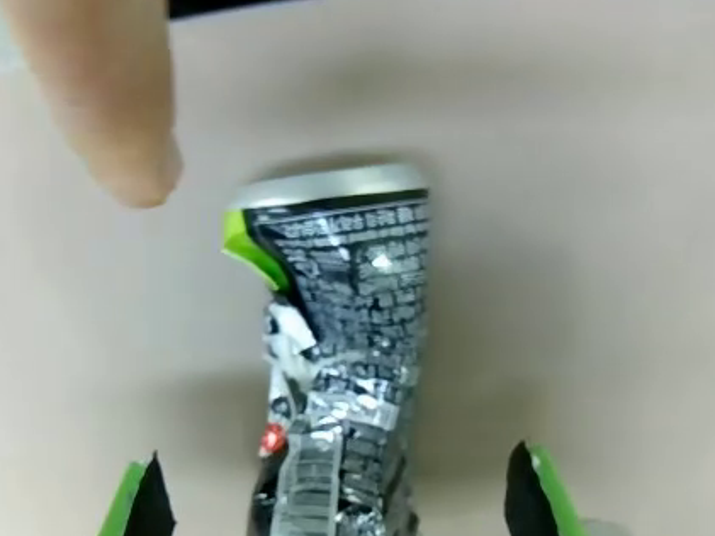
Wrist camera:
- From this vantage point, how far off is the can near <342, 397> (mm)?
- 140 millimetres
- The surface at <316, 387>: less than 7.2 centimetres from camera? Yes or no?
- no
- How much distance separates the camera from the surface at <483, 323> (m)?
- 0.178 metres
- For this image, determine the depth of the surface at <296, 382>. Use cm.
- 14.5 centimetres
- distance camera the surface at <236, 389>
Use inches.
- 7.3 inches
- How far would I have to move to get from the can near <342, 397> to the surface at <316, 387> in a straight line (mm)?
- 7 millimetres
